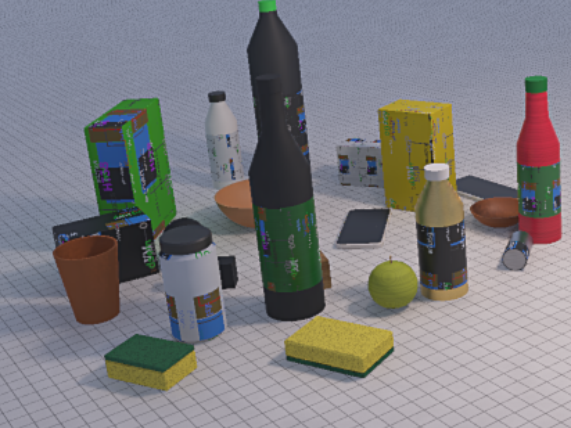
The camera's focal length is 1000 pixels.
the jar located at x=191, y=284 depth estimate ... 1.19 m
nearer item, the sponge located at x=340, y=346 vs the phone located at x=482, y=189 ... the sponge
which nearer the point at x=312, y=305 or the box located at x=132, y=161 ... the point at x=312, y=305
more distant of the point at x=462, y=159 / the point at x=288, y=214 ... the point at x=462, y=159
Euclidean the box located at x=132, y=161–the sponge located at x=340, y=346 ... 0.52 m
